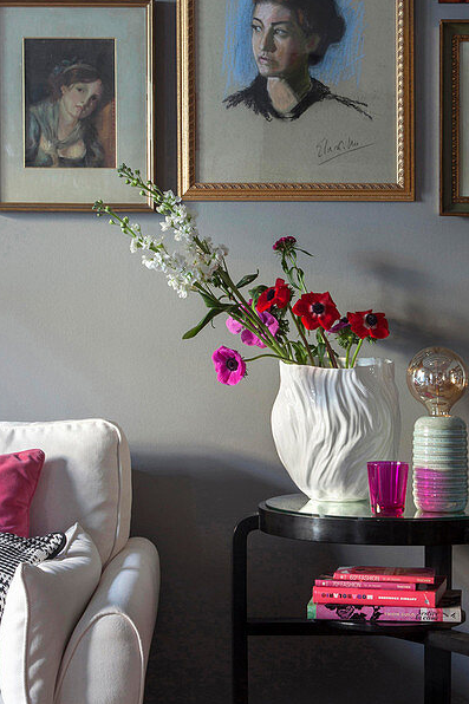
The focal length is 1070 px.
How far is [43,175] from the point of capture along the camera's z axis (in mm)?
2618

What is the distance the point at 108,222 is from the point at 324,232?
1.73ft

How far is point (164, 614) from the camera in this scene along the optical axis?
260 cm

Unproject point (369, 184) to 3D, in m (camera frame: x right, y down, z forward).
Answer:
(0.33, -0.40, 2.56)

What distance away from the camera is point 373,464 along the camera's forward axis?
2.14 meters

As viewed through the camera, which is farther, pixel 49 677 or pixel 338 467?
pixel 338 467

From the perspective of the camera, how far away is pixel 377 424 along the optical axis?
2.24 m

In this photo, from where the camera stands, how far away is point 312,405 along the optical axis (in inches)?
88.6

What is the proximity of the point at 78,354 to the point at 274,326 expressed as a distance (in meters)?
0.57

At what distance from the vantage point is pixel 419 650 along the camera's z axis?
8.43 ft

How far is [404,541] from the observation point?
2.03 m

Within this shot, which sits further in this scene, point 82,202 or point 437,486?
point 82,202

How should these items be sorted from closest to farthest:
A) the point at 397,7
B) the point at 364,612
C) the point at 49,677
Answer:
the point at 49,677 → the point at 364,612 → the point at 397,7

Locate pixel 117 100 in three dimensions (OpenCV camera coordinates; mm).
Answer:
(-282, -608, 2603)

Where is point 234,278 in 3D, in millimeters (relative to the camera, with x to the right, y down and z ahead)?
(1, -181, 2613)

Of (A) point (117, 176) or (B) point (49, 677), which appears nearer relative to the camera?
(B) point (49, 677)

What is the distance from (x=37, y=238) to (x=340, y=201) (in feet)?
2.45

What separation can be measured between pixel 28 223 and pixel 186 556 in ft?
2.95

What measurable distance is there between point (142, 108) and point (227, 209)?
12.6 inches

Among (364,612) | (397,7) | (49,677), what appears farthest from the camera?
(397,7)

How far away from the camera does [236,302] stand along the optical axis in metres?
2.46

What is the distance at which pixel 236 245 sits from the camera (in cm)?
260

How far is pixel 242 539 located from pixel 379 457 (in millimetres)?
346
